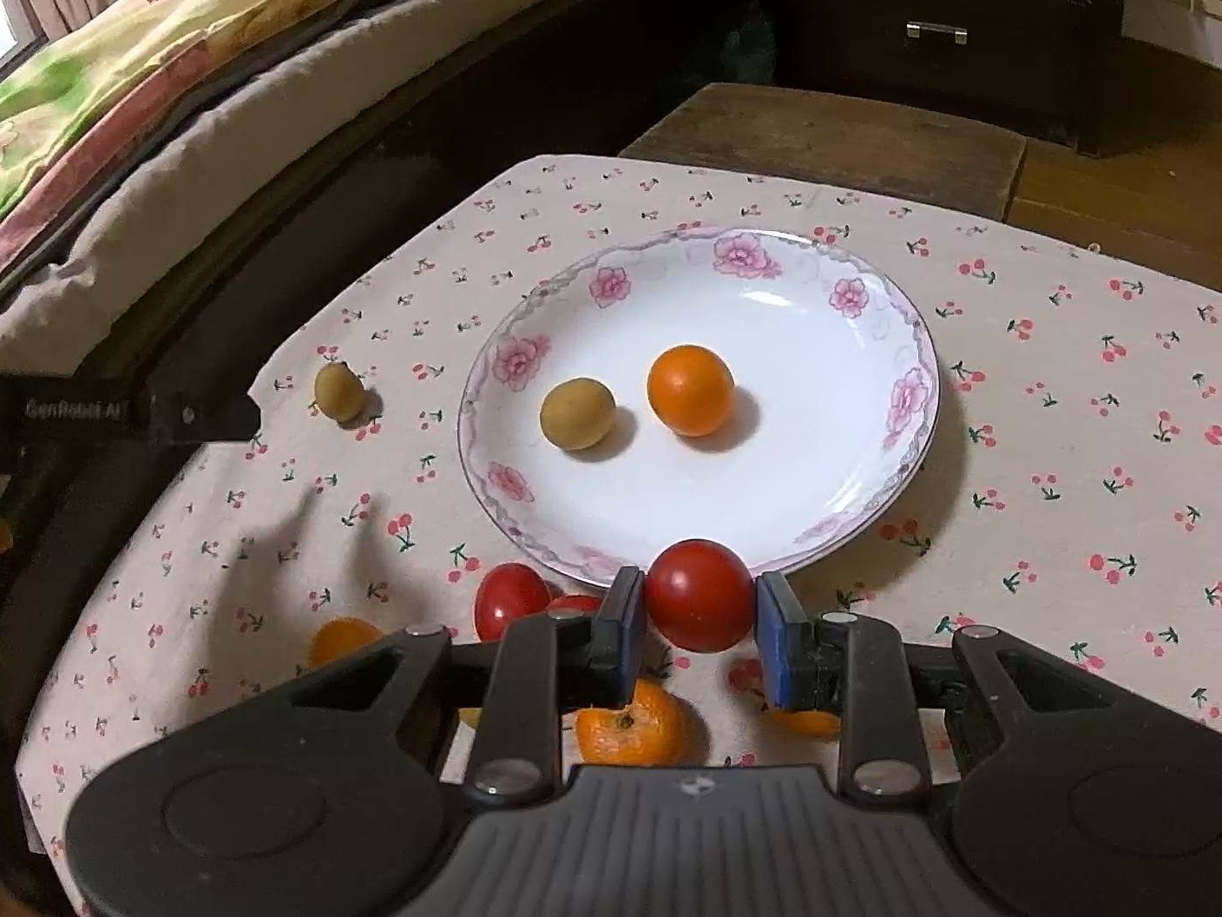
(1) Suppose a radar at the camera lens pinged once. Would the echo off the orange fruit at 687,382 arrive after the echo off the red tomato at 701,601?
Solution: yes
(2) Under the rule 'ignore the red tomato at 701,601 unless it is the farther of it and the orange fruit at 687,382 from the lens', is the red tomato at 701,601 ignored?
Solution: yes
